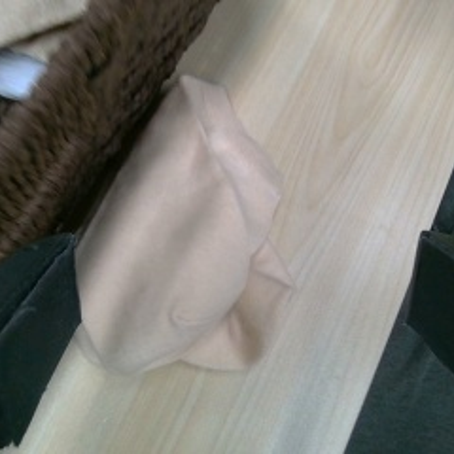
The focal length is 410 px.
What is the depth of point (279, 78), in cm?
22.6
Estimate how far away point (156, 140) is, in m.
0.20
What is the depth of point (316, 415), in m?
0.20
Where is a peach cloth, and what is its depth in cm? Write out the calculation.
Location: (182, 235)
Edges: (180, 76), (185, 362)
Size in pixels = √((185 − 180)² + (362 − 76)²) = 286 px
True size ≈ 14.0 cm
Depth = focal length × true size / size in pixels = 410 × 14.0 / 286 = 20.1 cm
